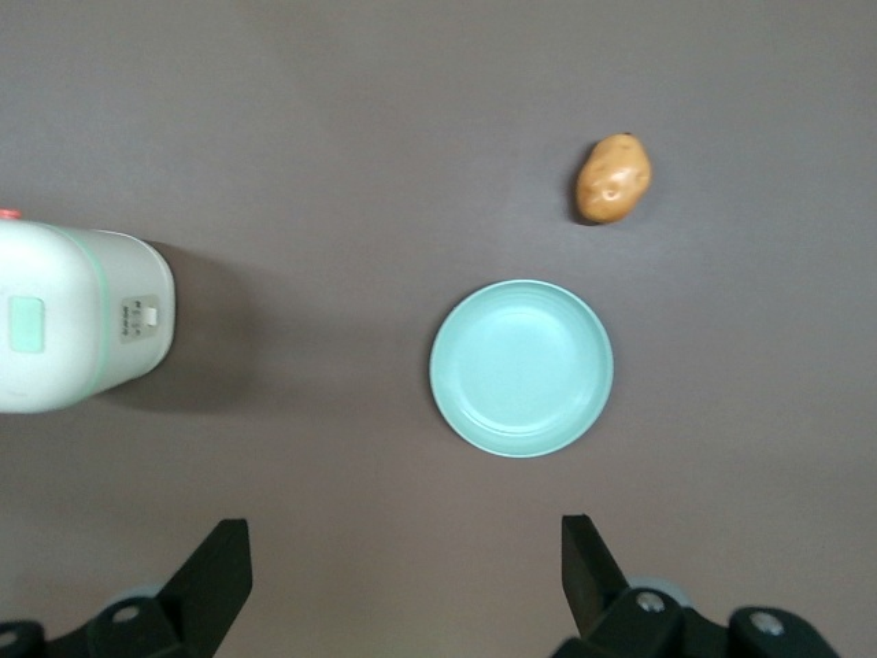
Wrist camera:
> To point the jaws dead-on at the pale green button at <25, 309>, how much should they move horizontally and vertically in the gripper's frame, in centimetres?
Left: 32.6 centimetres; up: 3.6 centimetres.
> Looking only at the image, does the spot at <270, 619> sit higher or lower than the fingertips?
Lower.
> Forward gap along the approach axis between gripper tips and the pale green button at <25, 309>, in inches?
About 10.5 inches.
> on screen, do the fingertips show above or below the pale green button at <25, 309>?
Below.
